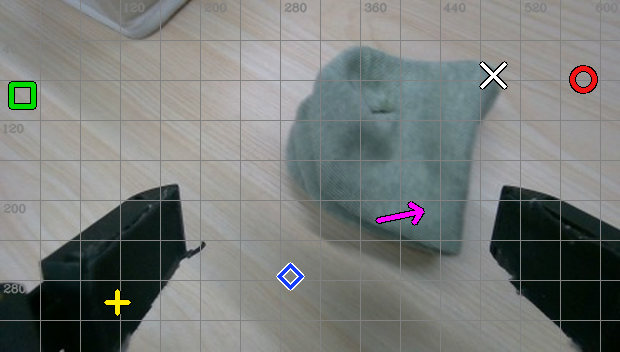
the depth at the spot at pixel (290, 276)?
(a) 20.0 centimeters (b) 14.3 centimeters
b
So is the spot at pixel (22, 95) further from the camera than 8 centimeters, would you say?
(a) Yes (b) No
a
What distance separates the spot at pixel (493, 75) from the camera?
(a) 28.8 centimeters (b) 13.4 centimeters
b
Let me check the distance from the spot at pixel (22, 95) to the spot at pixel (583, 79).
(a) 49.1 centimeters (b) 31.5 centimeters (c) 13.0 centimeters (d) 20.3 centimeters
b
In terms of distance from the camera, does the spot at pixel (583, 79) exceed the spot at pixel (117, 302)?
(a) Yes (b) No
a
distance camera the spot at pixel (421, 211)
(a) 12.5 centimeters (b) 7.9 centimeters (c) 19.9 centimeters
a
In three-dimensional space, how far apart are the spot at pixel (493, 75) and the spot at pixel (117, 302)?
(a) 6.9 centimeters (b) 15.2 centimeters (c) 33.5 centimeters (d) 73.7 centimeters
b
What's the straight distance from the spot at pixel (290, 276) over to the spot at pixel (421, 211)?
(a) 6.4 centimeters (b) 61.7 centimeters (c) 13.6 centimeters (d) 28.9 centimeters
a
